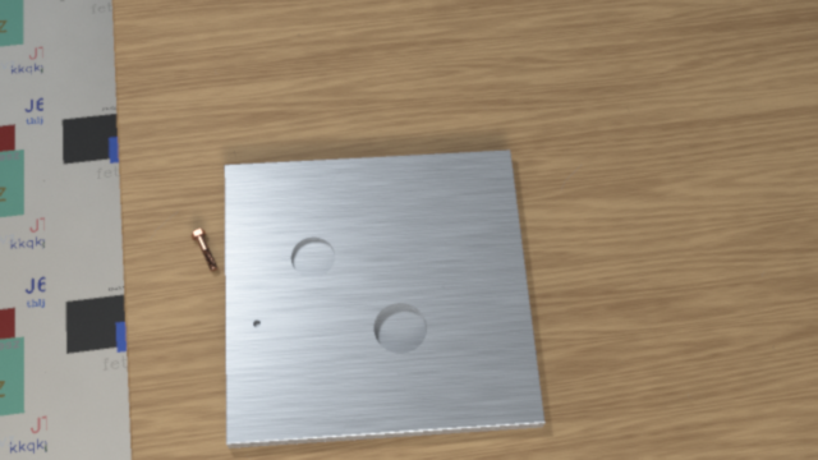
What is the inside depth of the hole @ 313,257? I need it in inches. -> 0.2 inches.
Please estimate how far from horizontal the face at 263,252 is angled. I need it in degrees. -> 0°.
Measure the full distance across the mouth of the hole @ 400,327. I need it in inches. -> 1.5 inches.
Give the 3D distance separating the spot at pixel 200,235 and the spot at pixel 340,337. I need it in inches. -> 5.1 inches.
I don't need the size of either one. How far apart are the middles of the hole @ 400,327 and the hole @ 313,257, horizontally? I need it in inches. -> 3.2 inches.
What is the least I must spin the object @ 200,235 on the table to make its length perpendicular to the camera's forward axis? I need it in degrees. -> 64°.
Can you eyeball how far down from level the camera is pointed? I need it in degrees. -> 65°.
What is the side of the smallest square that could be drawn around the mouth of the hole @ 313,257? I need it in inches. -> 1.2 inches.
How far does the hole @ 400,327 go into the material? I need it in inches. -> 0.3 inches.
